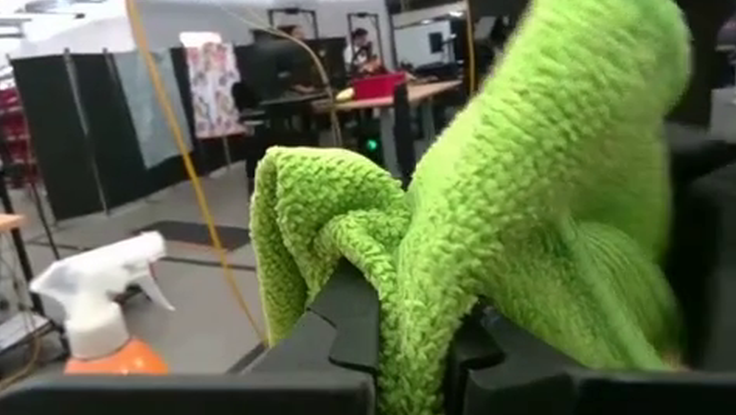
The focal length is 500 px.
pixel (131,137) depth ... 501.6 centimeters
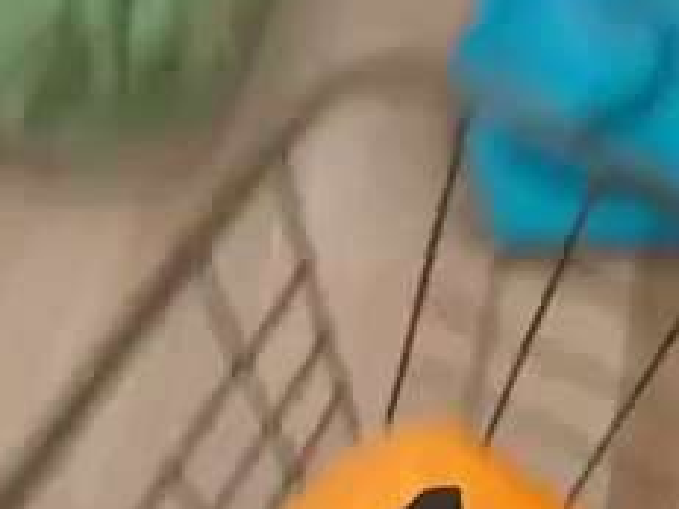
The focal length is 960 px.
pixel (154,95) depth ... 33.8 centimeters
